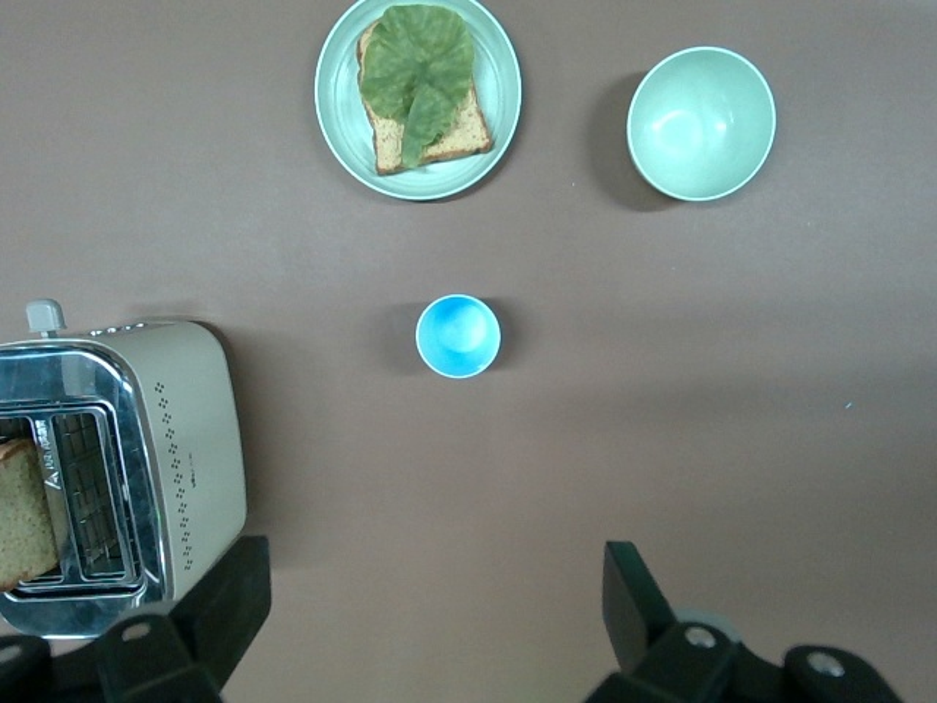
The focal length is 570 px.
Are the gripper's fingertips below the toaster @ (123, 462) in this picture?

yes

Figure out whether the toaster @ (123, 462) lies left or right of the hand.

left

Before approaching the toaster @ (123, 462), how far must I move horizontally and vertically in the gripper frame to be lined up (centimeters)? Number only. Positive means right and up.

[-26.6, -4.4]

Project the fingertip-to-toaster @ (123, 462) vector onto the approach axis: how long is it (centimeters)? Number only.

27.6

